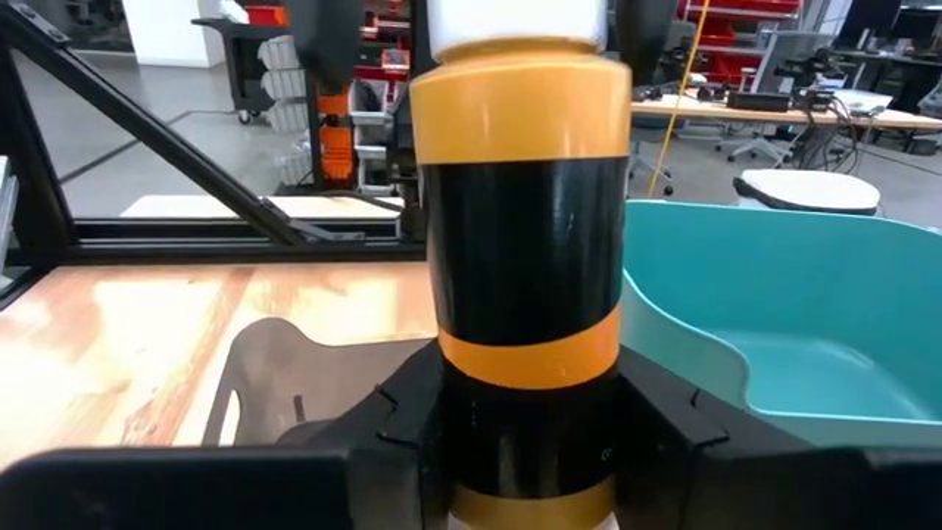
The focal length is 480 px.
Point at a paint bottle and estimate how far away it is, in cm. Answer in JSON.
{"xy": [521, 102], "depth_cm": 6.3}
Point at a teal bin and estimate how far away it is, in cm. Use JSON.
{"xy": [783, 301], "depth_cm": 41.2}
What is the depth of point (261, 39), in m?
3.180
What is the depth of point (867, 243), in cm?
39.2
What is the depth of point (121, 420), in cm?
30.1
